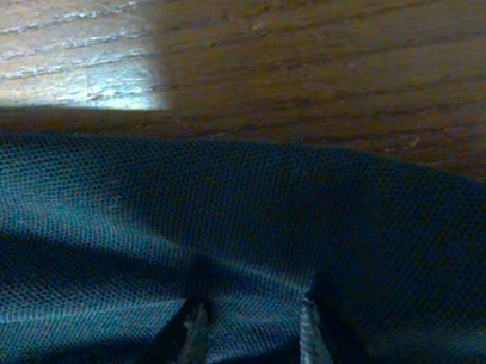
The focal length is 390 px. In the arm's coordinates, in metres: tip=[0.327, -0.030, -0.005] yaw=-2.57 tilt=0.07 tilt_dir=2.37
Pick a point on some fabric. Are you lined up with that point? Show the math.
Fabric: pixel (55, 236)
Going straight down, the gripper lands at: (253, 327)
Error right in the picture ≈ -0.043 m
Error up in the picture ≈ 0.025 m
Picture right, in the arm's axes = (cos(yaw), sin(yaw)) = (cos(-2.57), sin(-2.57)) = (-0.841, -0.541)
Picture up, in the arm's axes = (-sin(yaw), cos(yaw)) = (0.541, -0.841)
Move = error right × picture right + error up × picture up = -0.043 × (-0.841, -0.541) + 0.025 × (0.541, -0.841) = (0.050, 0.002) m
Goal = tip + move = (0.327, -0.030) + (0.050, 0.002) = (0.377, -0.028) m
Distance to move = √(0.050² + 0.002²) = 0.050 m
Lined up (within 0.02 m)? 0.050 ≥ 0.02, so no
